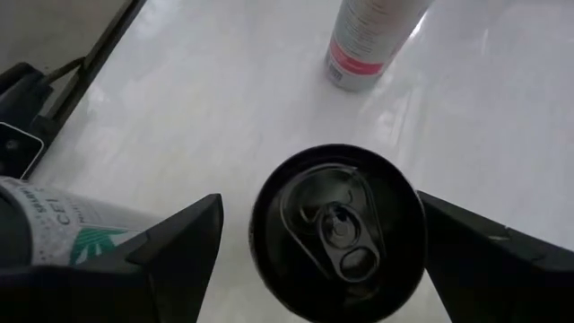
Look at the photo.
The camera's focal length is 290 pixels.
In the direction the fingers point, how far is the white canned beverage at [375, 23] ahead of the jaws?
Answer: Approx. 117 mm.
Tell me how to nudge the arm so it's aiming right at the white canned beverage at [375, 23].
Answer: The offset is 48 mm right and 72 mm up.
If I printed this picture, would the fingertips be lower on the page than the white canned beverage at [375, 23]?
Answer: Yes.
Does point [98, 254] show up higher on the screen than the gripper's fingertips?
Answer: No.
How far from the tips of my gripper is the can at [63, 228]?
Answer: 85 mm, roughly.
